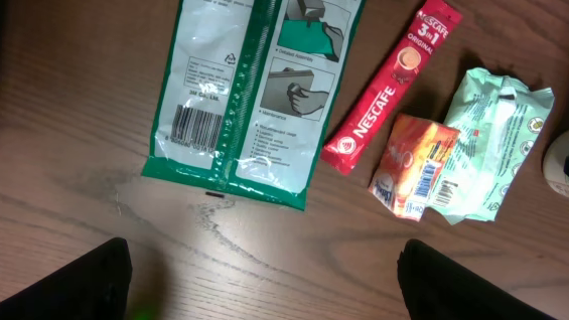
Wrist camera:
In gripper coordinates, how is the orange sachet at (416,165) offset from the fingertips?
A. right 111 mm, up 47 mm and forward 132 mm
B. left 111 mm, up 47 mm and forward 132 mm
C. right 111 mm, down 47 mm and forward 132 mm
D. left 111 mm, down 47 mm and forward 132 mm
C.

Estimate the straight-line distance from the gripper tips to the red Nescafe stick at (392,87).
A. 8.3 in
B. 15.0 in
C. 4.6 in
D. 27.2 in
A.

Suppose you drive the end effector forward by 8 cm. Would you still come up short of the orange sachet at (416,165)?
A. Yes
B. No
A.

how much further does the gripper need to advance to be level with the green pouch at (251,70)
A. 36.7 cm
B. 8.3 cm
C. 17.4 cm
C.

